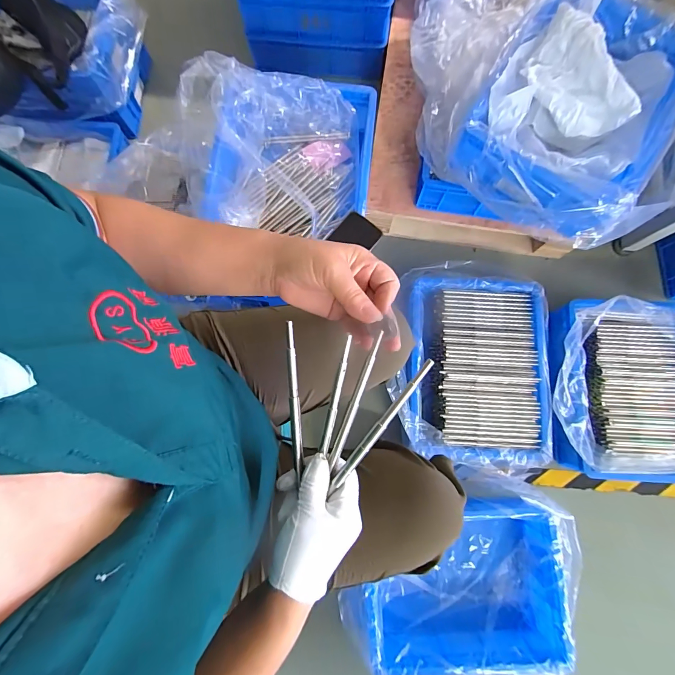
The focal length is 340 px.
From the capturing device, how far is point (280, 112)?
0.67 metres

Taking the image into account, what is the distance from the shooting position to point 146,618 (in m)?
0.17

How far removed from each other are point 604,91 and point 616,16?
0.634ft

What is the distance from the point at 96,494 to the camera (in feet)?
0.56

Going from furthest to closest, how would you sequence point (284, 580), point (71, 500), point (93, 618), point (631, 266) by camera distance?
point (631, 266)
point (284, 580)
point (71, 500)
point (93, 618)

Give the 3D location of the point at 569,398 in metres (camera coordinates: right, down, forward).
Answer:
(0.527, 0.138, 0.771)

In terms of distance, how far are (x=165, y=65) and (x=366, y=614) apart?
1677mm

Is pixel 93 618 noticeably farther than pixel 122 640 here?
No

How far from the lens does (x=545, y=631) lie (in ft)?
2.59

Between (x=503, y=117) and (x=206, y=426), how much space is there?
0.70 m

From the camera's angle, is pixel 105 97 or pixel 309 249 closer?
pixel 309 249

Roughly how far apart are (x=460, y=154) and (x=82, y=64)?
2.976 ft

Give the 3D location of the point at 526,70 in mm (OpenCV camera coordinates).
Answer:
(319, -450, 573)

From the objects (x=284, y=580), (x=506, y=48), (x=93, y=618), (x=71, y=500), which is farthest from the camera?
(x=506, y=48)

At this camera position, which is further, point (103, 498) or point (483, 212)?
point (483, 212)

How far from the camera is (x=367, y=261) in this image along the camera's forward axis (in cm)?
30.9

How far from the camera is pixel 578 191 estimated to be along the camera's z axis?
0.57 meters

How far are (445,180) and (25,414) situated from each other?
782 millimetres

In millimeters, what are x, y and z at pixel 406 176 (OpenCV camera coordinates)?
(179, -417, 877)

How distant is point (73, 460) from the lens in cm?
14.4

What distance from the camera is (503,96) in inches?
22.38

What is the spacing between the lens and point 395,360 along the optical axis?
0.50m

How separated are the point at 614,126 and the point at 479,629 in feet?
3.58
